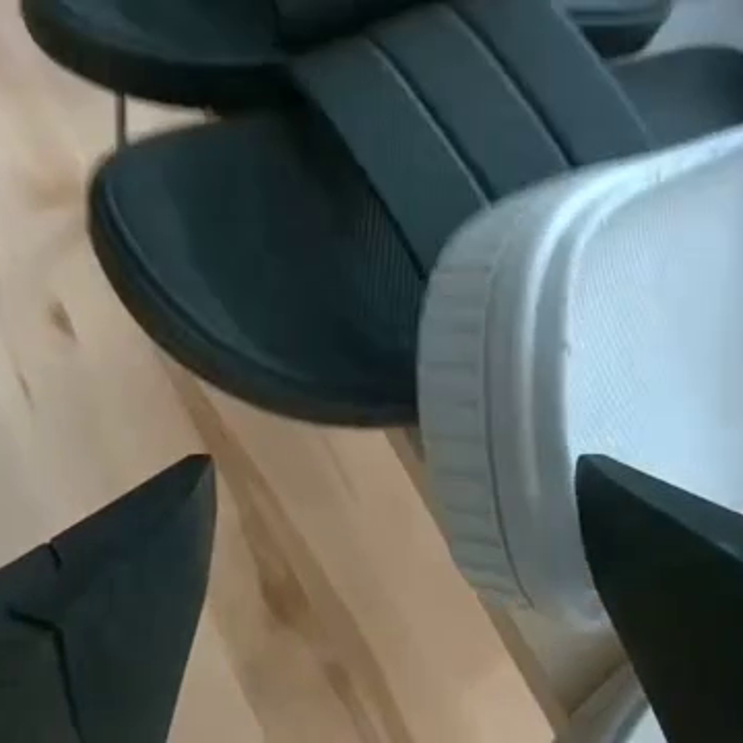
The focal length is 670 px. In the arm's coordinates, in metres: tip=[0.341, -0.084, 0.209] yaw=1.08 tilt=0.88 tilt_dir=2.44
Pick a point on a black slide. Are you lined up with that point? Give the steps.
Black slide: at (184, 52)
Where the gripper would land, going straight down: (254, 636)
Error right in the image: about -0.051 m
Error up in the image: about 0.128 m
Image right, in the arm's axes = (cos(yaw), sin(yaw)) = (cos(1.08), sin(1.08)) = (0.471, 0.882)
Image up, in the arm's axes = (-sin(yaw), cos(yaw)) = (-0.882, 0.471)
Move = error right * image right + error up * image up = -0.051 * (0.471, 0.882) + 0.128 * (-0.882, 0.471) = (-0.137, 0.015) m
New position = tip + move = (0.341, -0.084) + (-0.137, 0.015) = (0.204, -0.069) m
Distance to move = sqrt((-0.137)^2 + 0.015^2) = 0.138 m
Lined up (within 0.02 m)? 0.138 >= 0.02, so no
